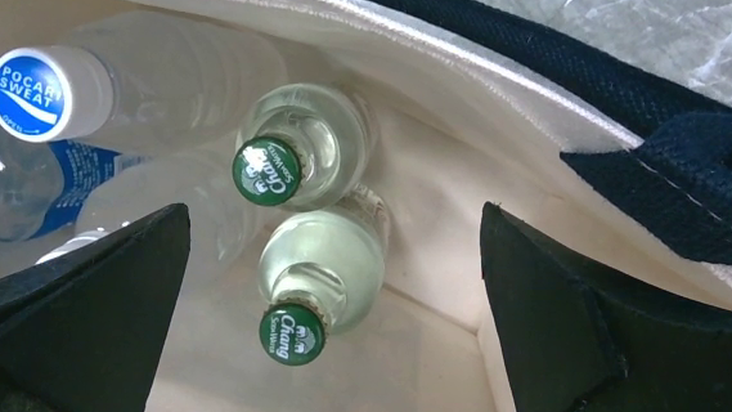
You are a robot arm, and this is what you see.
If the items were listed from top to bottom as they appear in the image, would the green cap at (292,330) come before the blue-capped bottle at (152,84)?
No.
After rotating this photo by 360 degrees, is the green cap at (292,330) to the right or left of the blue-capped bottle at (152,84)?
Right.
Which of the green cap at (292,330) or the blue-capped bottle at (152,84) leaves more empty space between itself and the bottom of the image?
The blue-capped bottle.
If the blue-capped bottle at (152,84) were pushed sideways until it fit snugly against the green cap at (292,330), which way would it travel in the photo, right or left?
Right.
